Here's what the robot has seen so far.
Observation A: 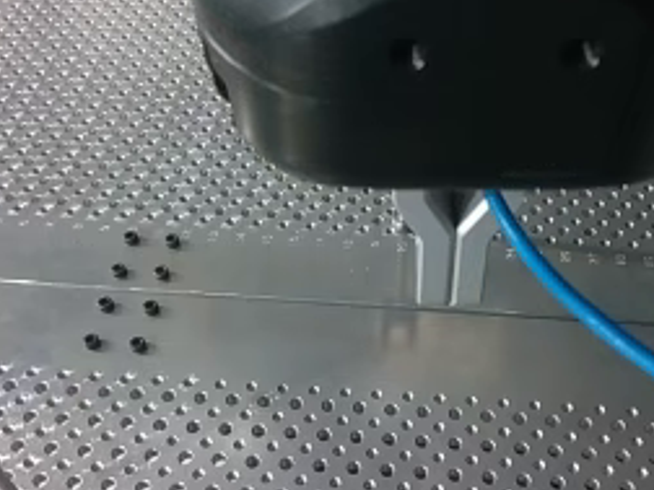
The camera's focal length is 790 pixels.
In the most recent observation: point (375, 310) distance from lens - 54.0 cm
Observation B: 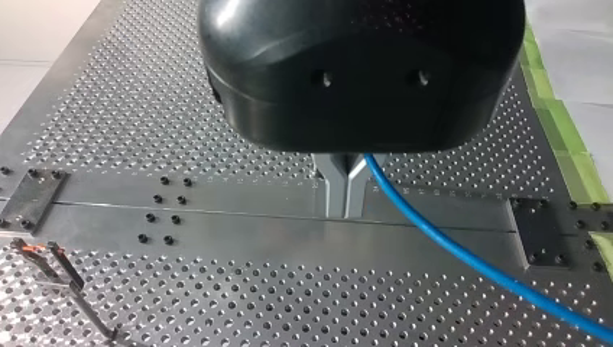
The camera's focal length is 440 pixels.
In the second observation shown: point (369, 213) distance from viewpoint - 55.1 cm
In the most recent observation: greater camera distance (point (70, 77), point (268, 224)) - Point (70, 77)
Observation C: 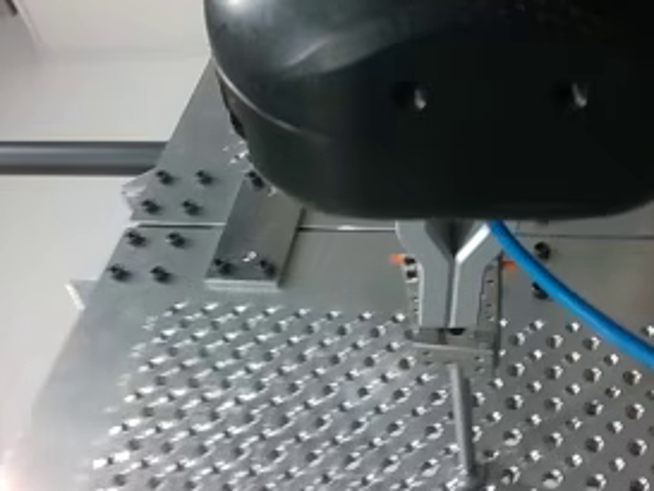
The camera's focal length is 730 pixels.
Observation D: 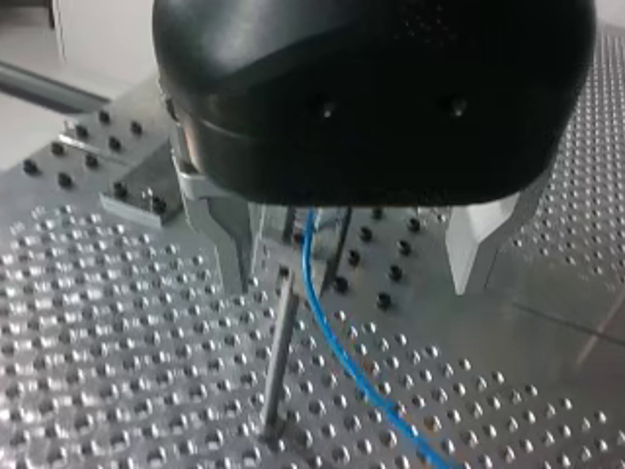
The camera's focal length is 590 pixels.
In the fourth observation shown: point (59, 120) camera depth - 176.6 cm
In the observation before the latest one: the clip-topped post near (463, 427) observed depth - 31.4 cm
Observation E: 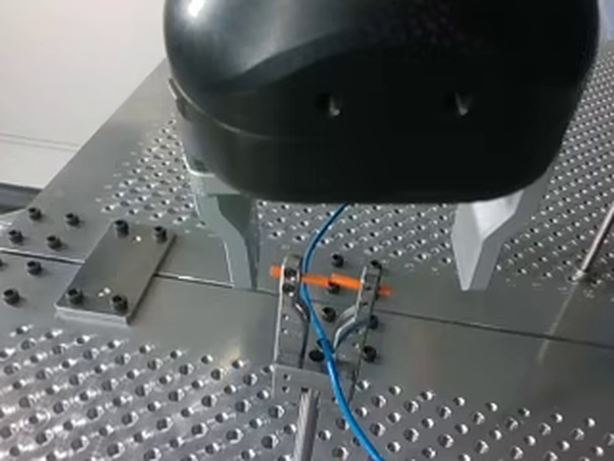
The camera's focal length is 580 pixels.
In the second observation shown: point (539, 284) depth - 49.3 cm
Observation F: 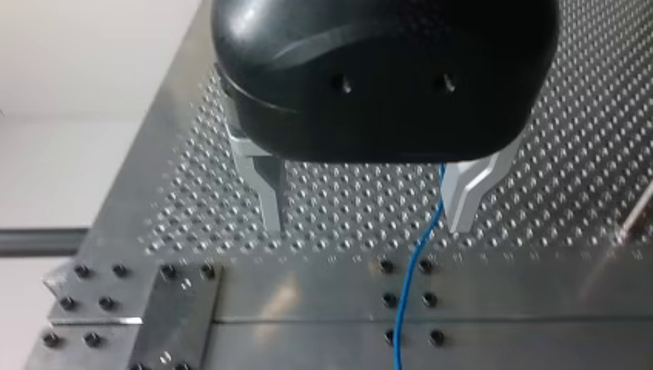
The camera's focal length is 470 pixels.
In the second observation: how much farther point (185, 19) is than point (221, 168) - 24.4 cm
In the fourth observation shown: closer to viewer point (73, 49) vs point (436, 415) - Point (436, 415)
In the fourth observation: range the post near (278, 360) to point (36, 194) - 24.5 cm
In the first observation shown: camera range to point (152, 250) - 58.3 cm
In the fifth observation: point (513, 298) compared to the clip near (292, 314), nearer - The clip near (292, 314)
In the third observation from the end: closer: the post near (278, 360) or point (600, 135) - The post near (278, 360)
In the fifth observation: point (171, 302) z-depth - 40.6 cm
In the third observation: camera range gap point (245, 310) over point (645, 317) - 6.1 cm
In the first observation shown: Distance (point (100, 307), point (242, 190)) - 14.1 cm
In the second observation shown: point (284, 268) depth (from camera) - 50.1 cm
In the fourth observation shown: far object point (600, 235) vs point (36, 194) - Point (600, 235)
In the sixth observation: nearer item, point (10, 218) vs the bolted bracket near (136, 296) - The bolted bracket near (136, 296)
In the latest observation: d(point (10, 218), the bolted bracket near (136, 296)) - 128.4 cm
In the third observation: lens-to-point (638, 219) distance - 43.9 cm
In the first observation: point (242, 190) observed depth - 62.0 cm
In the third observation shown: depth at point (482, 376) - 38.7 cm
